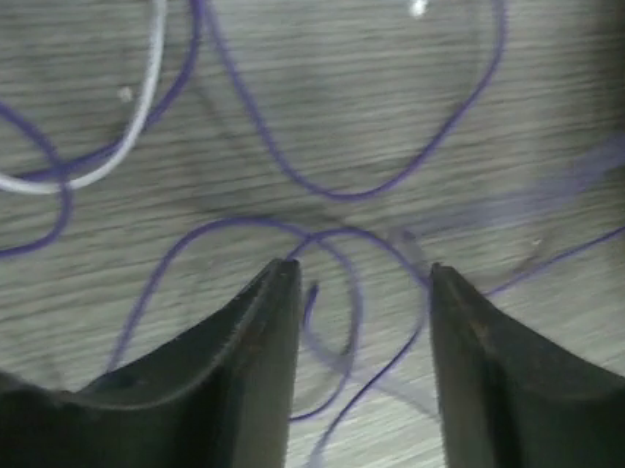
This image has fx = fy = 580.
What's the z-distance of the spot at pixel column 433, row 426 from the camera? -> The camera is 21.8 centimetres from the spot at pixel column 433, row 426.
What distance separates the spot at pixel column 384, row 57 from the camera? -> I'd estimate 15.6 centimetres.
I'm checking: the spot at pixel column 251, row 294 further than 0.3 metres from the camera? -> nope
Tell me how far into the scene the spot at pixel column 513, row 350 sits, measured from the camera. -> It's roughly 8.6 centimetres from the lens.
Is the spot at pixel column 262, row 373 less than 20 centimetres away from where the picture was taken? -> yep
